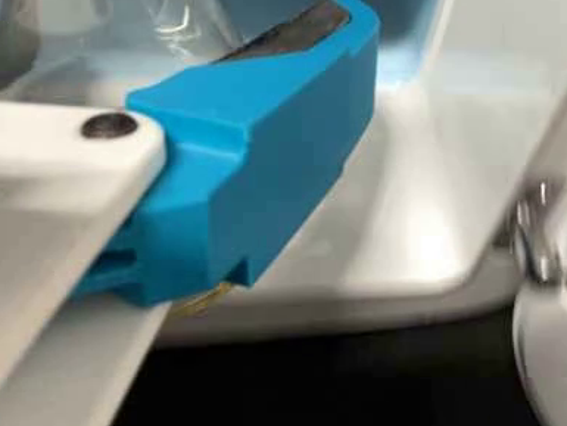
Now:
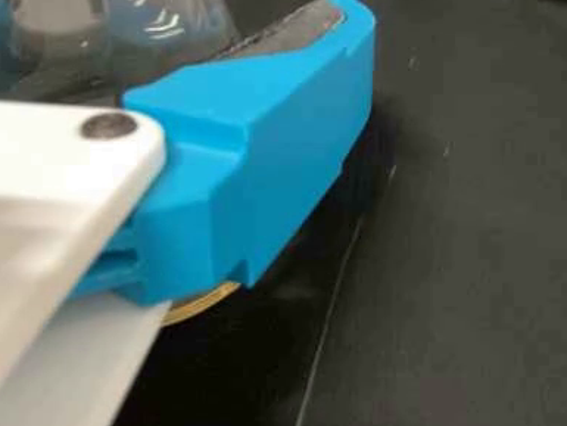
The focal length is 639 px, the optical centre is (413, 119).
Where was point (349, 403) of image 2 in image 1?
out of view
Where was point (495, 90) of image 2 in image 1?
out of view
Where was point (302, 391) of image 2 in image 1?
out of view
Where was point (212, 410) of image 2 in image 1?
out of view
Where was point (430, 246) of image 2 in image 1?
out of view
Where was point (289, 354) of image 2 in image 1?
out of view
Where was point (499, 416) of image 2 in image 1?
out of view
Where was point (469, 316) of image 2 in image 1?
out of view
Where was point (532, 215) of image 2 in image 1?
out of view
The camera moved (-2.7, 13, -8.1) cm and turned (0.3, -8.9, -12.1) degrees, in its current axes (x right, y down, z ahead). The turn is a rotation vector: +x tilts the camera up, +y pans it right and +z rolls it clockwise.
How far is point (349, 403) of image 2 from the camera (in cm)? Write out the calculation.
Same point in image 1: out of view, so can't triangulate
Depth by eye ≈ 16.4 cm
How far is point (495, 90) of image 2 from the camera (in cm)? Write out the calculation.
Same point in image 1: out of view, so can't triangulate
Depth by eye ≈ 24.8 cm
